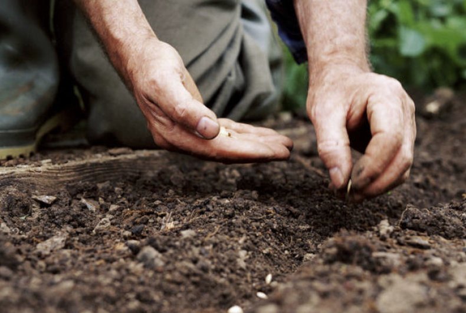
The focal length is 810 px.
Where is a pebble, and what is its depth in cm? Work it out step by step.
Position in the image: (52, 244)
Opposite edges: (38, 251), (67, 236)
Apparent size = √((67 - 38)² + (251 - 236)²) = 33 px
Real size ≈ 3.1 cm
Depth = focal length · real size / apparent size = 810 · 3.1 / 33 = 76.1 cm
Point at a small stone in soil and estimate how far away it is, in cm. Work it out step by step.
Position in the image: (150, 257)
Opposite edges: (139, 252), (164, 264)
Apparent size = √((164 - 139)² + (264 - 252)²) = 28 px
Real size ≈ 2.5 cm
Depth = focal length · real size / apparent size = 810 · 2.5 / 28 = 72.3 cm
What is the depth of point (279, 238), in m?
0.827
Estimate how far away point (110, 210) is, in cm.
87.9
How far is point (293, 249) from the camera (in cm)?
82.2
